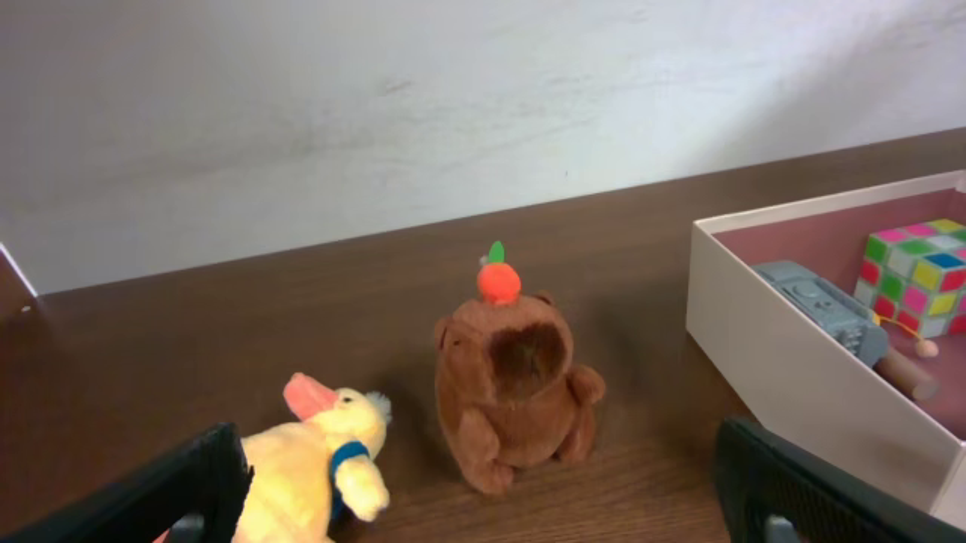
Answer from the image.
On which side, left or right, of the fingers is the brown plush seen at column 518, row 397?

Easy: right.

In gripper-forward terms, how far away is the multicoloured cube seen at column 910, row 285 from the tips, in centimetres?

Estimated 21.3 cm.

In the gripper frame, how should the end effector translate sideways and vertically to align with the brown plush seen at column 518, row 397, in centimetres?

Go 1.8 cm right and 9.3 cm down.

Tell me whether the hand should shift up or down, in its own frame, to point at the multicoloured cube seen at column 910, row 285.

Move the gripper down.

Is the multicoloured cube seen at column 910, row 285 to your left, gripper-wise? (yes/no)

no

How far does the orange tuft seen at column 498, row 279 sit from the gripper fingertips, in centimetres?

Distance is 15.5 cm.

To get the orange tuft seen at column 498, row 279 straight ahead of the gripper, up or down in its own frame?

You'd move down.

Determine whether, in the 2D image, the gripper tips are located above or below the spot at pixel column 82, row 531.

In the 2D image, the gripper tips are above the spot at pixel column 82, row 531.

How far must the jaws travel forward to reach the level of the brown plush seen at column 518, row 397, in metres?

Something like 0.124 m.

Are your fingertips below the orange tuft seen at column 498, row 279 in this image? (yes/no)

Yes.

